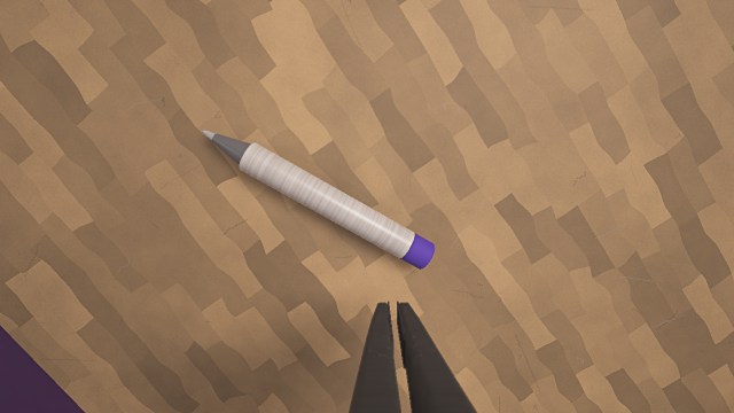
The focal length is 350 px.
Give me the range from the camera to the marker at (326, 200).
Options: 2.1 inches | 4.9 inches | 3.2 inches | 7.5 inches

7.5 inches

Range to point (265, 160)?
Options: 11.9 inches | 7.4 inches | 4.5 inches

7.4 inches

closer to camera: point (70, 171) or point (8, 386)?
Options: point (70, 171) | point (8, 386)

point (70, 171)

How far is point (521, 335) from me, looking through this camera?
Options: 14.7 inches | 24.4 inches | 8.9 inches | 40.5 inches

8.9 inches

Could you check if point (137, 255) is closer to the camera than 6 inches?
Options: No | Yes

No

